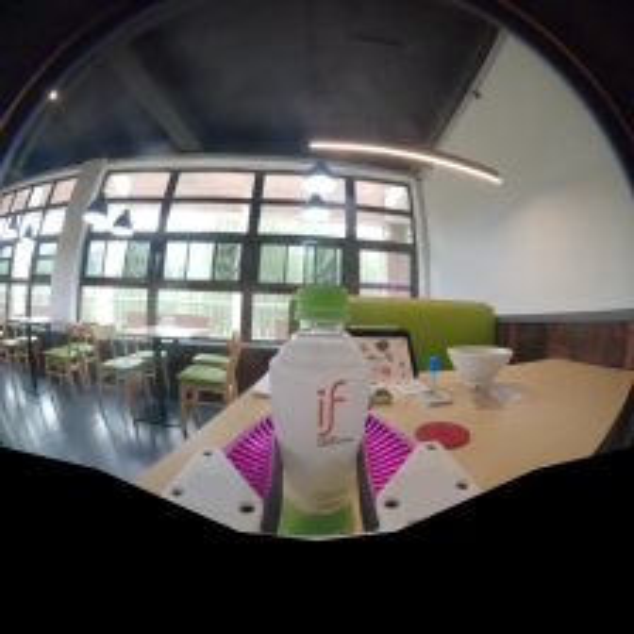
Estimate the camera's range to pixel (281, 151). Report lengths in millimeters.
2652 mm
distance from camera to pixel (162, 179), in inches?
97.7 in
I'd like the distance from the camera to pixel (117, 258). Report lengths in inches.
94.2 in
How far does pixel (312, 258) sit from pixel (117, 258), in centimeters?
265.4 cm
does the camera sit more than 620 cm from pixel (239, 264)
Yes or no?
no
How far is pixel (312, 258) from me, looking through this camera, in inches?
115.9 in
